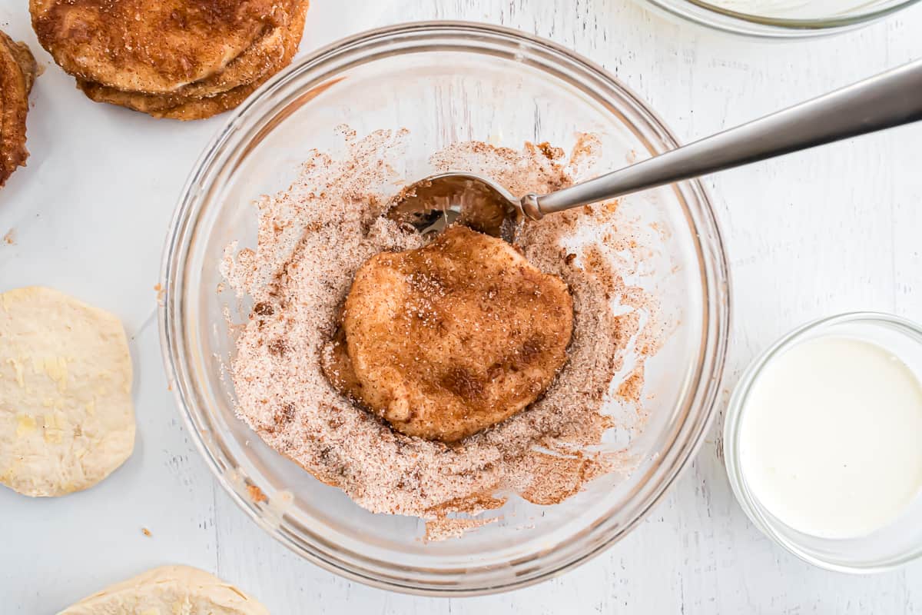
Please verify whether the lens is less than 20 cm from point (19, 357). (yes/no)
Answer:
no
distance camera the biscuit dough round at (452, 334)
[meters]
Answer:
about 0.366 m
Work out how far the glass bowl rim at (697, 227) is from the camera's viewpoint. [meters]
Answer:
about 0.356 m
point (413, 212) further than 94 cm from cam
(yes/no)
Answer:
no
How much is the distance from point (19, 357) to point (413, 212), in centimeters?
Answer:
about 16.5 cm
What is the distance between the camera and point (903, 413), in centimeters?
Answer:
about 39.6 cm
